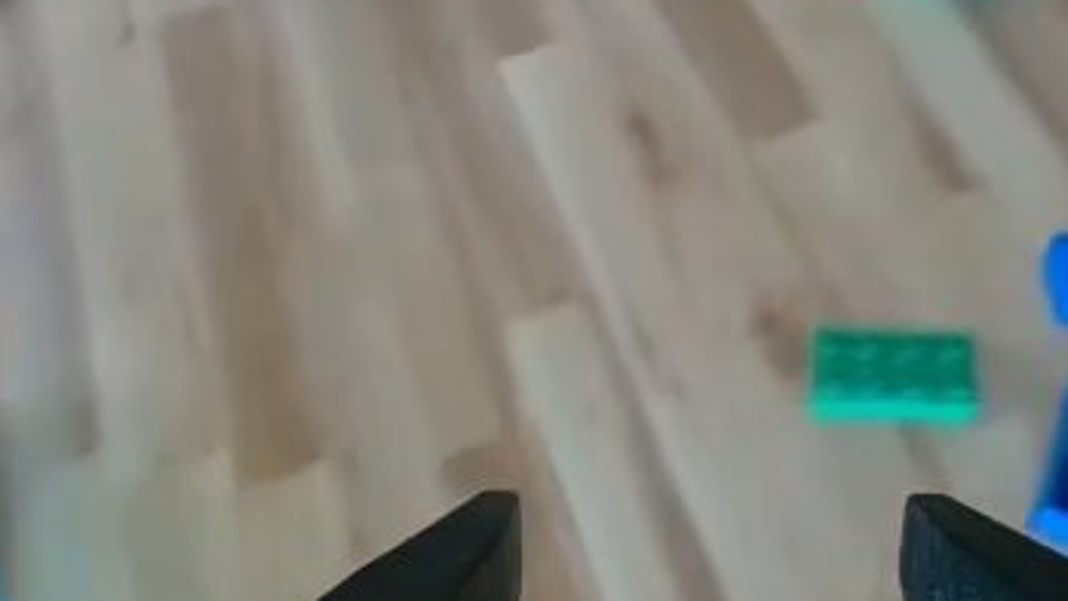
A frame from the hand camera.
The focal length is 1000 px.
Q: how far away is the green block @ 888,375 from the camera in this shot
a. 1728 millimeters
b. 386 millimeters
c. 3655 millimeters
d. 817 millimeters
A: b
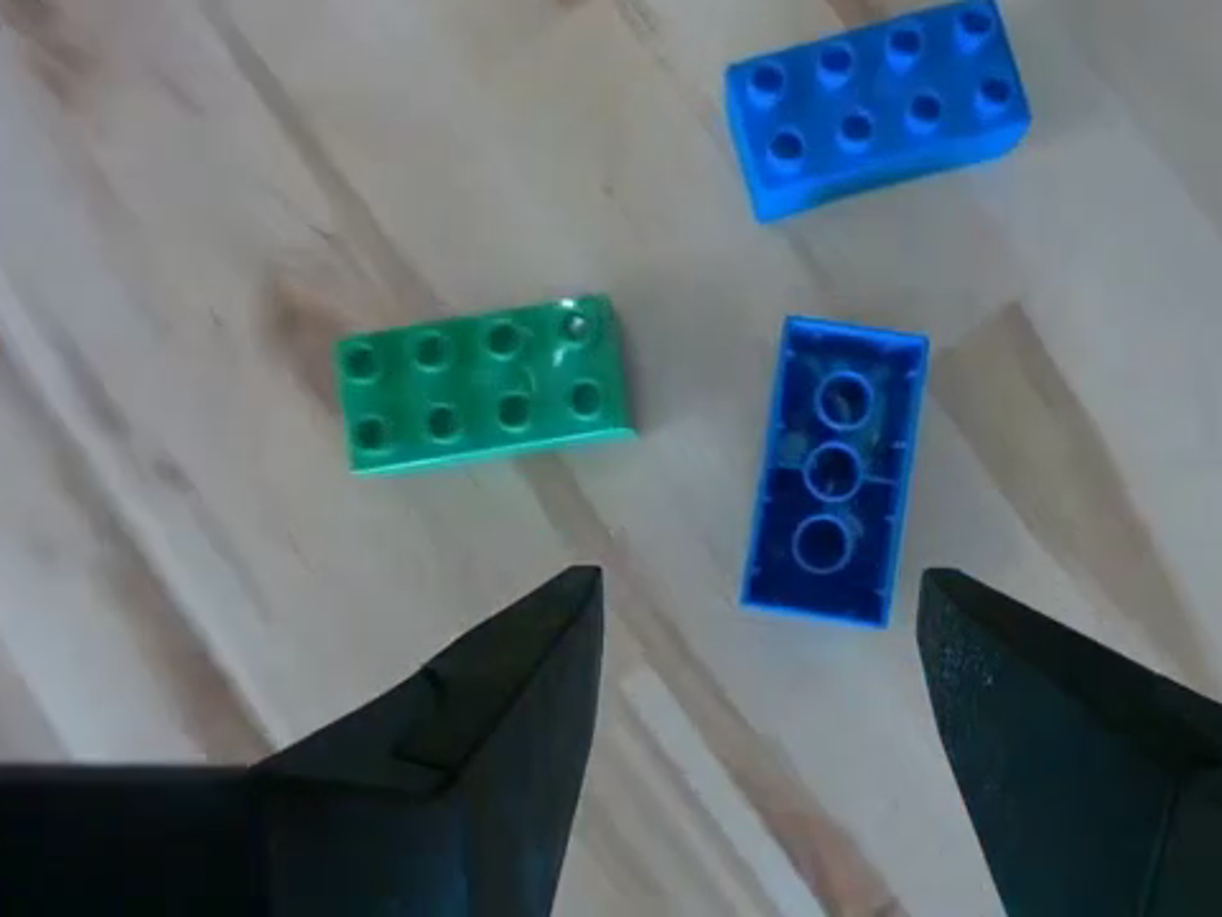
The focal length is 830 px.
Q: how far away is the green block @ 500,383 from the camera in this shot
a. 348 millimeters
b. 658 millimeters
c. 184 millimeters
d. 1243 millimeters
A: c
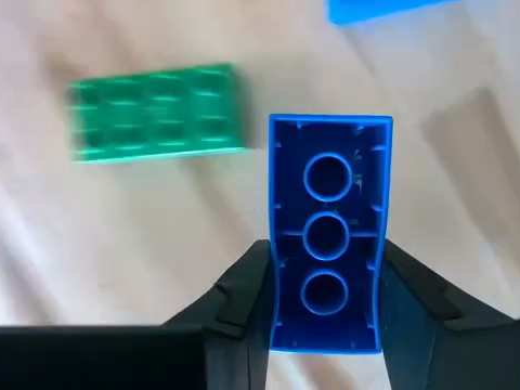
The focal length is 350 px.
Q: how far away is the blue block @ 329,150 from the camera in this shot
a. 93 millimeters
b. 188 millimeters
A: a
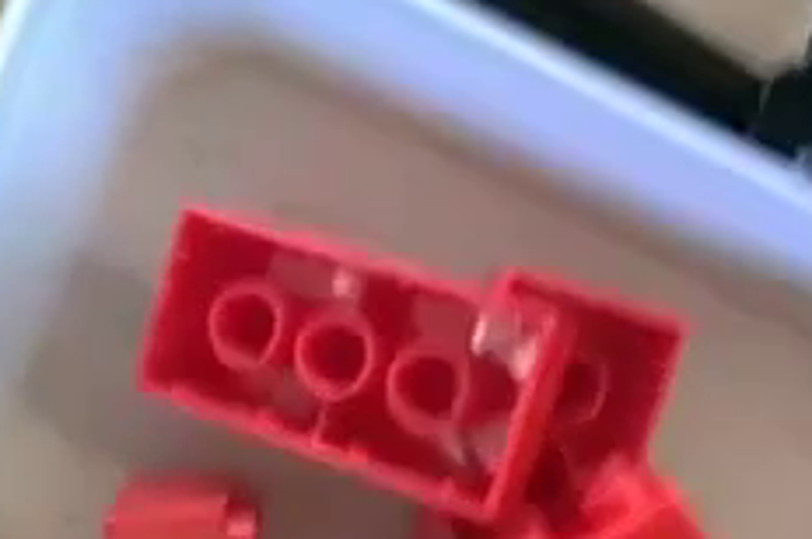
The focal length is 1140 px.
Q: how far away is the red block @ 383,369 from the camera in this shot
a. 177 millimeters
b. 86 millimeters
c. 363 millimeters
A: a
